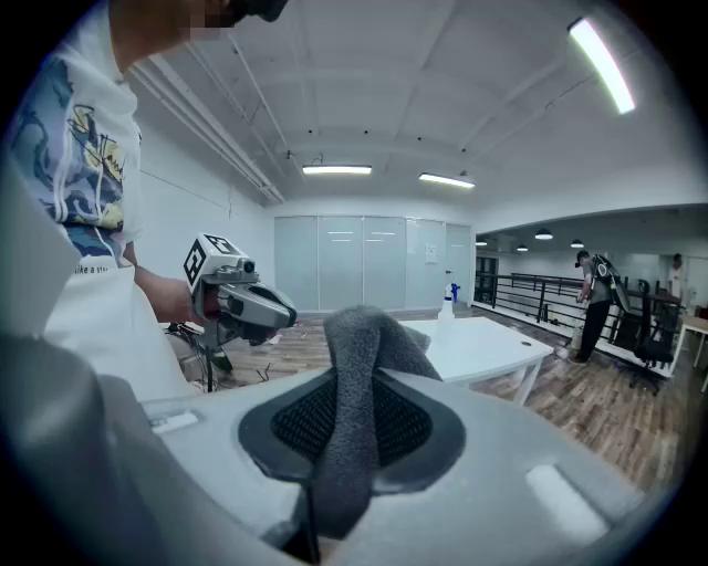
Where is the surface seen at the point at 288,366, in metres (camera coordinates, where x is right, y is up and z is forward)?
(-0.777, -0.941, 1.708)

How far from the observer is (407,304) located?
4.212m

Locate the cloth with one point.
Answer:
(355,365)

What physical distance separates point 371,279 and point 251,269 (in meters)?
3.843

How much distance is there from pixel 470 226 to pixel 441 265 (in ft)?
5.053

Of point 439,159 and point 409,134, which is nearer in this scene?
point 409,134

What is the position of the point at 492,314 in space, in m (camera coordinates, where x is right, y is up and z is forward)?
(3.345, -0.758, 3.412)

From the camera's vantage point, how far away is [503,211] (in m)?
3.101

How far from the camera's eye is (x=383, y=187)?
12.575ft

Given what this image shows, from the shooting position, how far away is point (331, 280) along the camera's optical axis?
396.5cm

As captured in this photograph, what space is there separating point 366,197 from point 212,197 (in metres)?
3.203

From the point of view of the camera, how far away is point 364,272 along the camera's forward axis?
401.7 centimetres

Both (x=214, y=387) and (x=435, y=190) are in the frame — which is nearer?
(x=214, y=387)

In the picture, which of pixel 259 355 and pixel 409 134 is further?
pixel 409 134

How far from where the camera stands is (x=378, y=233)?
12.956 ft

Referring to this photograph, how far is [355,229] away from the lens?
3888 mm

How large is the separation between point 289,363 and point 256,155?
3674mm

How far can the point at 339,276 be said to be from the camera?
13.031 ft
